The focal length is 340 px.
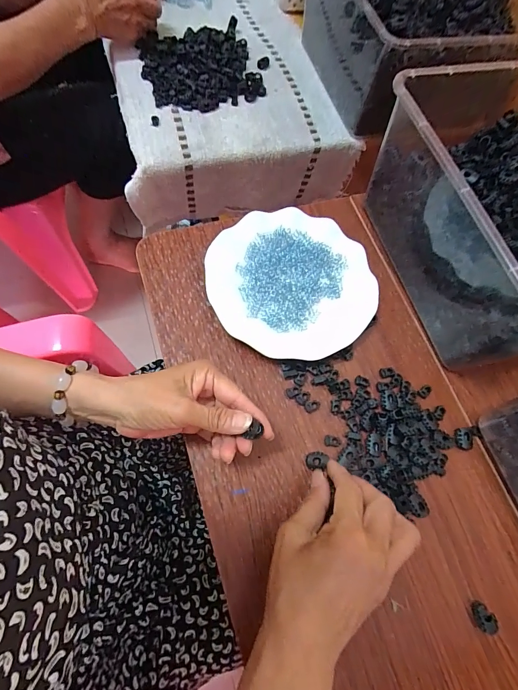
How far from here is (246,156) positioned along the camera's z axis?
50.4 centimetres

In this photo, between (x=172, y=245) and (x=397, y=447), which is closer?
(x=397, y=447)

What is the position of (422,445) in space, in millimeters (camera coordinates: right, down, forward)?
(162, 100, 337)

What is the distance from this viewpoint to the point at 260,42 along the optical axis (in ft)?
1.91

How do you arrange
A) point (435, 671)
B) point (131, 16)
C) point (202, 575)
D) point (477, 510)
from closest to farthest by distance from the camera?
point (435, 671) → point (477, 510) → point (202, 575) → point (131, 16)

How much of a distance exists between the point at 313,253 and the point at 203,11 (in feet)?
1.76

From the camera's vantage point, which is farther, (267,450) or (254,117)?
(254,117)

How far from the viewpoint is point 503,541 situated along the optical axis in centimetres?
33.0

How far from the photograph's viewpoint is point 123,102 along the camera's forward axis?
1.655ft

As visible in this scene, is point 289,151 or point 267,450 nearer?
point 267,450

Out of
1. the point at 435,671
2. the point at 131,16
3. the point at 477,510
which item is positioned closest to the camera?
the point at 435,671

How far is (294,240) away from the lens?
1.316 feet

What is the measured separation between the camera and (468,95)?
0.53 m

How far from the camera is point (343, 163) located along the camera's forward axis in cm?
56.7

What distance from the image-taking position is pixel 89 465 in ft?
1.14

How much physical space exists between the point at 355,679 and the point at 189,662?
18.6 centimetres

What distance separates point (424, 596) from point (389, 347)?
235 millimetres

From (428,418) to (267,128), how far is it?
46.6 cm

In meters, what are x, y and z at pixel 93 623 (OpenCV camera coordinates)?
(-0.139, 0.234, 0.286)

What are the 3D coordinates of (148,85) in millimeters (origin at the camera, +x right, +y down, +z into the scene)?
(-166, -391, 513)

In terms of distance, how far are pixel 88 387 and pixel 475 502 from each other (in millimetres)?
382

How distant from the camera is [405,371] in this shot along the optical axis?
37.6 cm

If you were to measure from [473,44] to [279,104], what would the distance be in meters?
0.26
